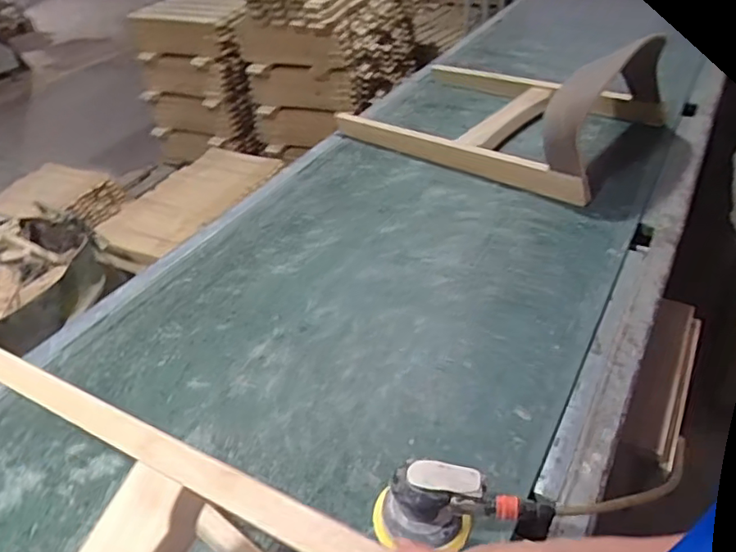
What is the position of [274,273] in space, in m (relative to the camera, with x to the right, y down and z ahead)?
(-0.182, -0.004, 1.149)

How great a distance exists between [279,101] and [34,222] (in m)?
1.025

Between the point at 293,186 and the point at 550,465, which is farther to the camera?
the point at 293,186

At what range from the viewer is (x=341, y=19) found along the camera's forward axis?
2.110 m

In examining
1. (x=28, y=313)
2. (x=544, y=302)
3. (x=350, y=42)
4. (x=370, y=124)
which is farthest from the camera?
(x=350, y=42)

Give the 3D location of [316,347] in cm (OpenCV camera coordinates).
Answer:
(-8.6, 12.1, 98.7)

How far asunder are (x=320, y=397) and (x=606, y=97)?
1.118 metres

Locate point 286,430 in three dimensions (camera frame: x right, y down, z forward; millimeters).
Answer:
(-119, 226, 857)

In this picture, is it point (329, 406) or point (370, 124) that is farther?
point (370, 124)

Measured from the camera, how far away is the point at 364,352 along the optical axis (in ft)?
3.139

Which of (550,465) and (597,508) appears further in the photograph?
(550,465)

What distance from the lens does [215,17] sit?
7.092ft

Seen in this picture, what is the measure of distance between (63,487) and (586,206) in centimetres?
111.5

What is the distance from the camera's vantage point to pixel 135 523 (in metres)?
0.527

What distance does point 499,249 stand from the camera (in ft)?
3.905

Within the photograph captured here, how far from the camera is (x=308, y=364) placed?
0.962m

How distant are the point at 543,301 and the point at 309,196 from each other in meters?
0.603

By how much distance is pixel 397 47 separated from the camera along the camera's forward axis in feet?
8.937

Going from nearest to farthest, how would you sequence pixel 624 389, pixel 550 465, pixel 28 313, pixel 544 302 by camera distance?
pixel 550 465 < pixel 624 389 < pixel 544 302 < pixel 28 313

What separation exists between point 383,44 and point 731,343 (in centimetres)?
176.0

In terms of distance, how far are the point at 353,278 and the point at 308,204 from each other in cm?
29.5

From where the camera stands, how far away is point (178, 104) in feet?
7.822

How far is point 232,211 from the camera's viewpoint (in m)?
1.386
